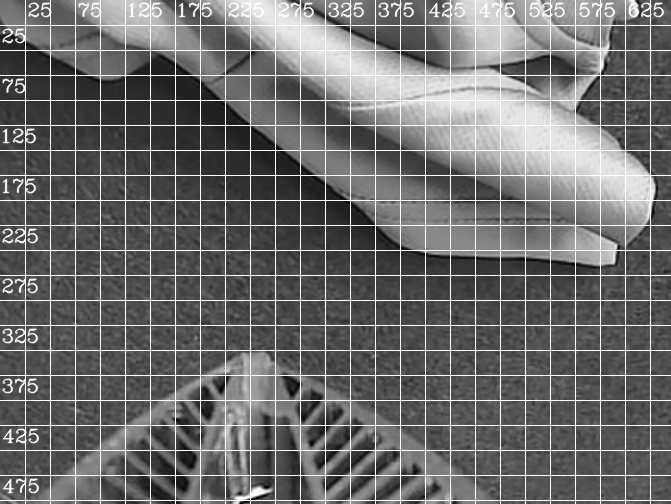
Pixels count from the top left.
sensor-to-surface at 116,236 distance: 10.5 inches
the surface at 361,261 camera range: 10.9 inches
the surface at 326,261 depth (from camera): 10.8 inches
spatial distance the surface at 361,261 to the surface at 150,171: 2.8 inches
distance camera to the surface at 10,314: 10.9 inches
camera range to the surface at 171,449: 4.2 inches
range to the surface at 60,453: 11.4 inches
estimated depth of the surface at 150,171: 10.3 inches
